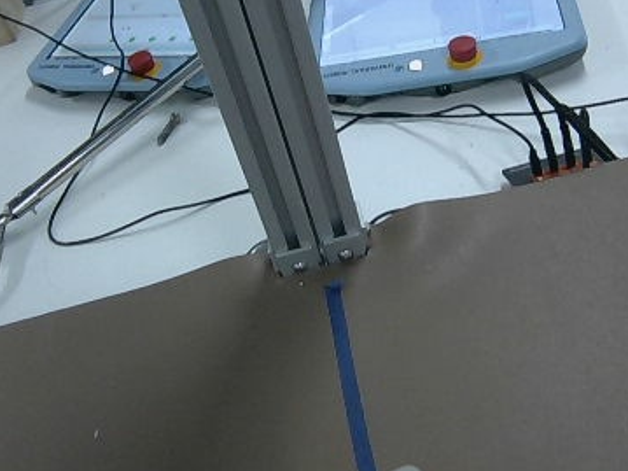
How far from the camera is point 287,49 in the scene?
44.6 centimetres

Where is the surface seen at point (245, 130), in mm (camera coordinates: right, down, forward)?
(-40, -62, 476)

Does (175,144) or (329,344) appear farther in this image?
(175,144)

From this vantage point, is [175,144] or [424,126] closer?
[424,126]

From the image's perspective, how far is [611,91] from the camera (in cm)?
77.8

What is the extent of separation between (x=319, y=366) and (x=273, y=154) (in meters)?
0.14

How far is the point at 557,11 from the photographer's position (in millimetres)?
831

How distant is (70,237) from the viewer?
81.6cm

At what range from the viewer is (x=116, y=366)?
55.4 centimetres

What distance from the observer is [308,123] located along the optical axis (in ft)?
1.58

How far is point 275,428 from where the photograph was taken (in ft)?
1.63

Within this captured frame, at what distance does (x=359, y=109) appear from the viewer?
84.2 cm

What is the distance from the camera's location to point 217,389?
52.4cm

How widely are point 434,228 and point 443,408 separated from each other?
137mm

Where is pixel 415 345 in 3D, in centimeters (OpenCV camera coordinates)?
(6.4, 6.9, 51.1)

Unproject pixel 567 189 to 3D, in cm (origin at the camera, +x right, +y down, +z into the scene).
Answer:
(18.1, -3.2, 56.6)

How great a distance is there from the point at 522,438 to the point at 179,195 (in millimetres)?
472

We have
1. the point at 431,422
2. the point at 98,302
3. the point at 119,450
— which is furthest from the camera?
the point at 98,302

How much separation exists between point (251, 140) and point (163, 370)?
167 millimetres

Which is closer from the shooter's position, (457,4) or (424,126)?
(424,126)

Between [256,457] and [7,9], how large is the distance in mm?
842

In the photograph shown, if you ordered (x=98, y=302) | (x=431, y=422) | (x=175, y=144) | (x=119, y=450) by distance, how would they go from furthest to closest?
(x=175, y=144), (x=98, y=302), (x=119, y=450), (x=431, y=422)

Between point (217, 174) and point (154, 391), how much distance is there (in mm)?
338
